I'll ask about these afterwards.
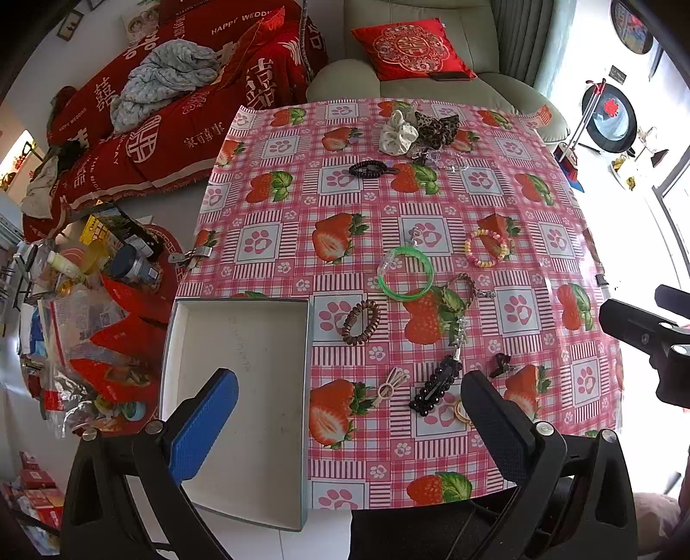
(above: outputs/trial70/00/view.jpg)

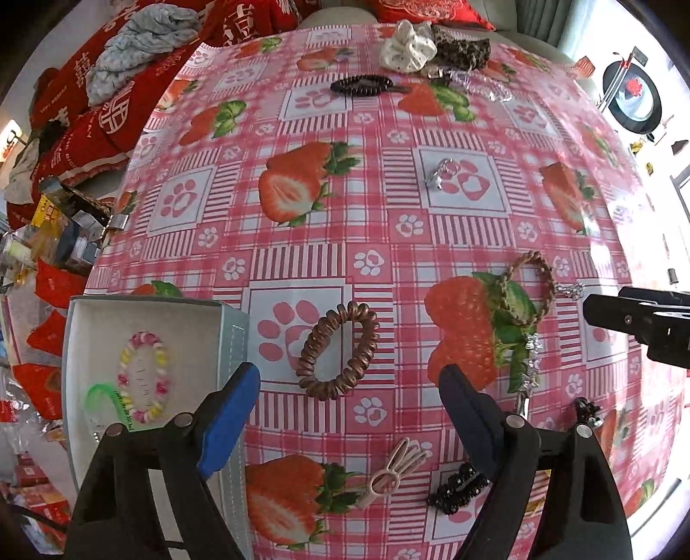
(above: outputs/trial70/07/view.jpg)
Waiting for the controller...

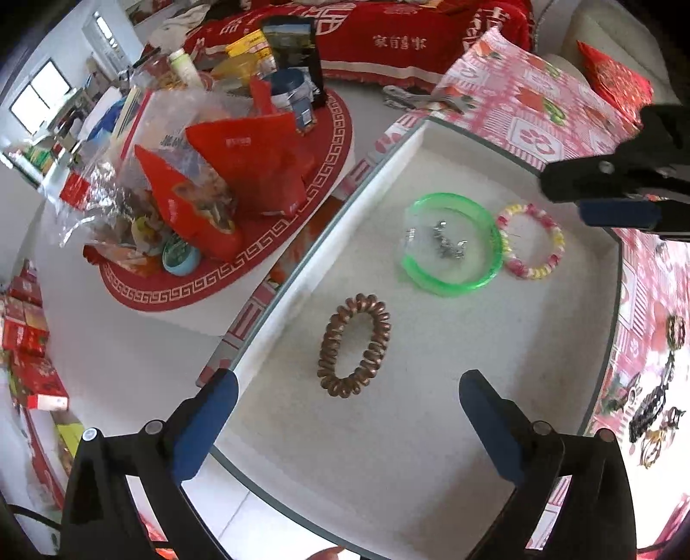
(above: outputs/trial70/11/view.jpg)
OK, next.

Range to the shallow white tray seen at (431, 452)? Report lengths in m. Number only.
0.139
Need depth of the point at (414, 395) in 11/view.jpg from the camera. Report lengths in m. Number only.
0.151
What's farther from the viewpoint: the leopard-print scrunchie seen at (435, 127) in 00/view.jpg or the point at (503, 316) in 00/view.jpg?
leopard-print scrunchie seen at (435, 127) in 00/view.jpg
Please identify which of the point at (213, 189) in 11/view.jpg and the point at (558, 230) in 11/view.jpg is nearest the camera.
point at (558, 230) in 11/view.jpg
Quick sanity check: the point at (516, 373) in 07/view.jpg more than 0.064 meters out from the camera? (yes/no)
Yes
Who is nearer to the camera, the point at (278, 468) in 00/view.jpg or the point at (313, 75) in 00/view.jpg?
point at (278, 468) in 00/view.jpg
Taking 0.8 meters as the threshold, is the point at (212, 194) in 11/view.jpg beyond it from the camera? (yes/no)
No
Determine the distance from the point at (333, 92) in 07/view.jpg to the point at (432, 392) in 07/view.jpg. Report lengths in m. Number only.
0.300
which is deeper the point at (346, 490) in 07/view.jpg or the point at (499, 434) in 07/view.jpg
point at (346, 490) in 07/view.jpg
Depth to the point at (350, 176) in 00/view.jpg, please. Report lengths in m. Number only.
0.431
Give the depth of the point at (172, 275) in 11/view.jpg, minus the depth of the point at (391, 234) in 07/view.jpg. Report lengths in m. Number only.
0.250
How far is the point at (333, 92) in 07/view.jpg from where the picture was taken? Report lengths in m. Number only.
0.230
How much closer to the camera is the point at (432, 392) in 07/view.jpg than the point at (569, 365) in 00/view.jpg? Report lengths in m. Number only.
0.134
